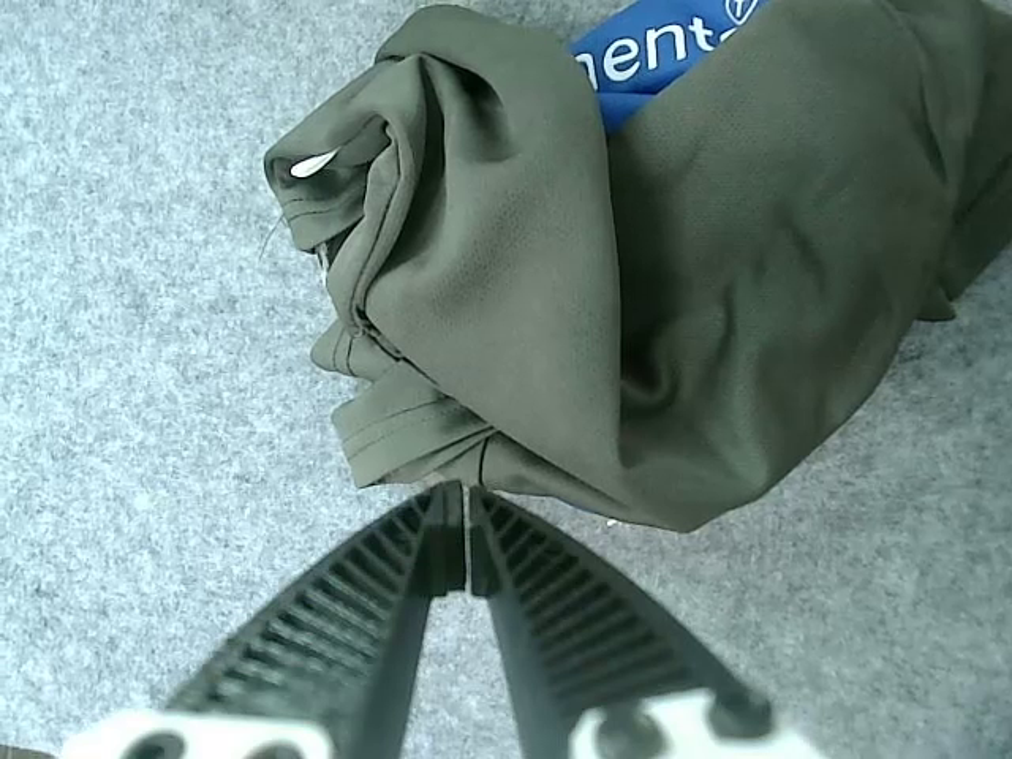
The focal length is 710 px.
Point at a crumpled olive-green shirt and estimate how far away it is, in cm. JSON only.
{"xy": [680, 285], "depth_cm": 20.8}
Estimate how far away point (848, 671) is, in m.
0.249
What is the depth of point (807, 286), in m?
0.195
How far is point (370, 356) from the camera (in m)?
0.259
